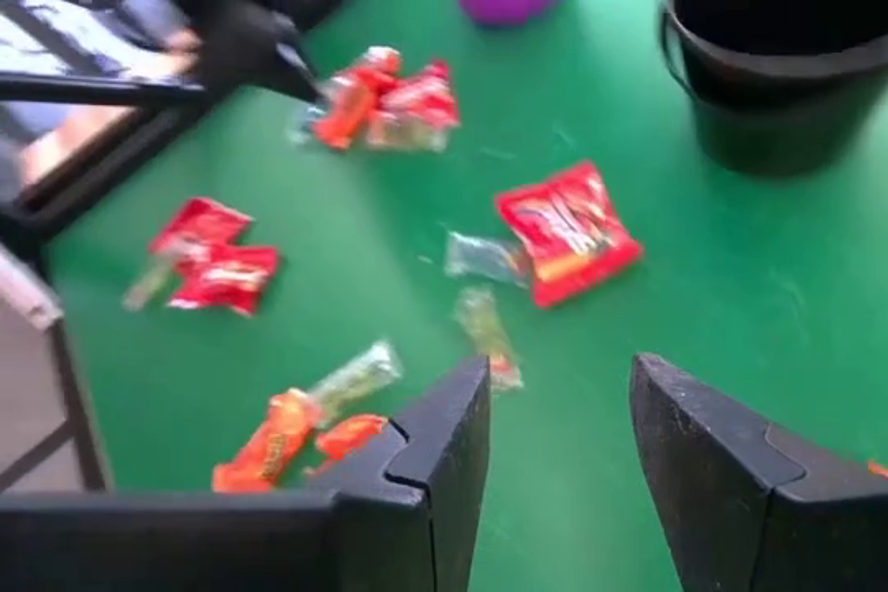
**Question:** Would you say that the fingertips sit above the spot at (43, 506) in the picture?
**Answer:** Yes.

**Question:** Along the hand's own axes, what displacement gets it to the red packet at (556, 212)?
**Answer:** Right by 1.4 centimeters / down by 2.6 centimeters / forward by 28.2 centimeters.

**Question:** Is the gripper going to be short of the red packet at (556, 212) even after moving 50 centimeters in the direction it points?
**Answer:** No.

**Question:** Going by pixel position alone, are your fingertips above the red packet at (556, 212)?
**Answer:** No.

